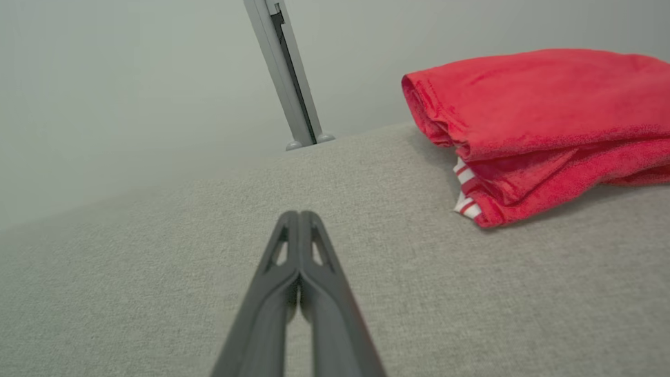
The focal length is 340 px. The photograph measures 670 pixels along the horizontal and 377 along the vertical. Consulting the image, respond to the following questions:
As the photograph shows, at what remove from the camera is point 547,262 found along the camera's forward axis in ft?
0.679

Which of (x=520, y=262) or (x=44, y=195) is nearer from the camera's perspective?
(x=520, y=262)

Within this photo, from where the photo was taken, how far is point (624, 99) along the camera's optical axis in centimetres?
24.4

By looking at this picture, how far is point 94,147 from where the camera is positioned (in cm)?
74.3

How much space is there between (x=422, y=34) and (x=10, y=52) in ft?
2.675

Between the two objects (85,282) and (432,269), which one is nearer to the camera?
(432,269)

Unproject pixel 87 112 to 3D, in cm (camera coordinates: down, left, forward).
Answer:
(-16.9, 54.3, 69.6)

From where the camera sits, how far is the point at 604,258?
20.2 cm

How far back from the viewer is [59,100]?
2.227 ft

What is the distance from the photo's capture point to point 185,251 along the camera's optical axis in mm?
293

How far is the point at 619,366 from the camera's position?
156mm

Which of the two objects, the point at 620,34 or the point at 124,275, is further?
the point at 620,34

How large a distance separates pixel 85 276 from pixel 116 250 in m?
0.037

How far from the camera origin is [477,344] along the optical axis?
17.6 centimetres

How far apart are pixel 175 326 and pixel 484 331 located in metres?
0.197

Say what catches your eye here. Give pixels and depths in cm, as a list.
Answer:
- garment [525, 161]: 23.2 cm

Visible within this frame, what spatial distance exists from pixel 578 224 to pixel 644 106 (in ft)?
0.307

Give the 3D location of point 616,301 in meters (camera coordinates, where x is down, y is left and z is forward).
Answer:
(0.059, -0.146, 0.181)
